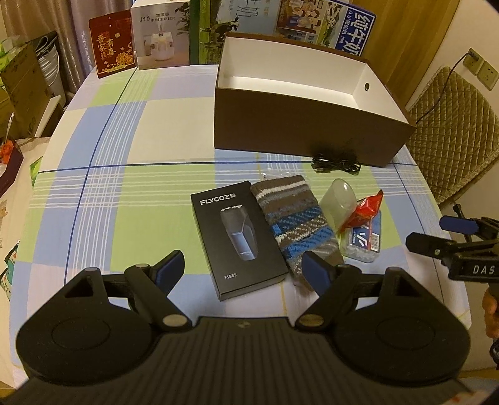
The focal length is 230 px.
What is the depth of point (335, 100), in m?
0.50
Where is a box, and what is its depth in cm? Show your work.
Position in the image: (245, 258)
Edges: (204, 248), (269, 228)
Size in pixels = √((269 − 204)² + (248 − 228)²) = 68 px
Actual size ≈ 7.6 cm
Distance = focal length × actual size ÷ size in pixels = 230 × 7.6 ÷ 68 = 25.7 cm
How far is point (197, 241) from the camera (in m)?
0.29
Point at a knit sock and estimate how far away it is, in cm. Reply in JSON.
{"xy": [293, 214], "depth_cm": 26.5}
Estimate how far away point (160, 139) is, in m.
0.38
